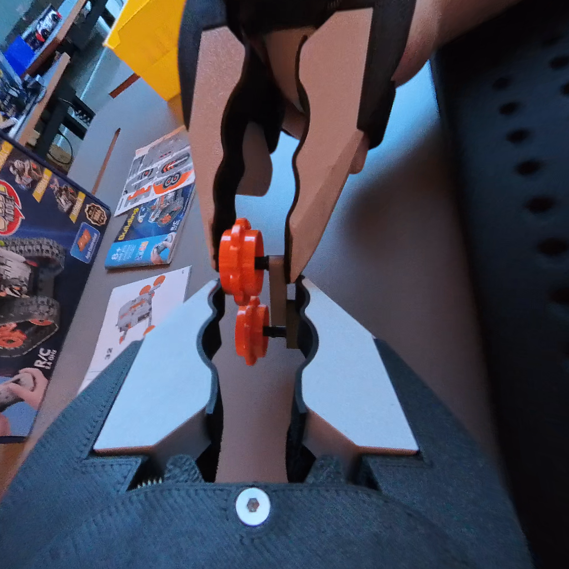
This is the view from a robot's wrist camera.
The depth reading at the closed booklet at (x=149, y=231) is 34 centimeters.
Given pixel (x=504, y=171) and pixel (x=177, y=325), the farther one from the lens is pixel (x=504, y=171).
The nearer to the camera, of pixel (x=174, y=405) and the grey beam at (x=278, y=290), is pixel (x=174, y=405).
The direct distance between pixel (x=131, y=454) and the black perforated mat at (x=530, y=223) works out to 17 centimeters.
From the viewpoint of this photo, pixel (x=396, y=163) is 22 centimeters away.
